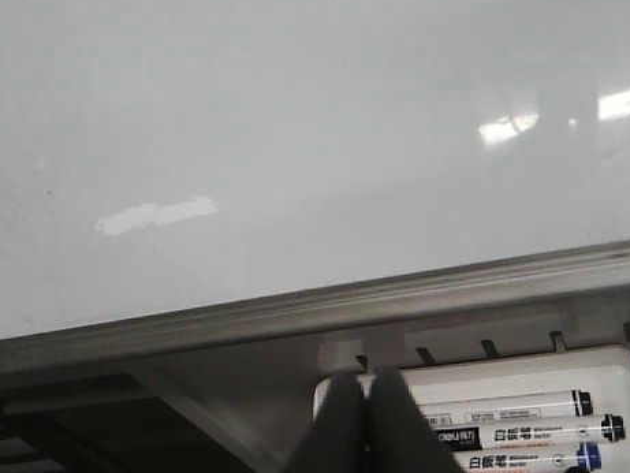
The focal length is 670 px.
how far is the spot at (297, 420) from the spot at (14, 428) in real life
approximately 22.7cm

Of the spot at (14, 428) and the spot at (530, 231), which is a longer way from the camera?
the spot at (14, 428)

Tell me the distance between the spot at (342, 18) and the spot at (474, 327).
approximately 19.2cm

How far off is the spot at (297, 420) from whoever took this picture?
approximately 50.3cm

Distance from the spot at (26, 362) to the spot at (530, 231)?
approximately 26.6cm

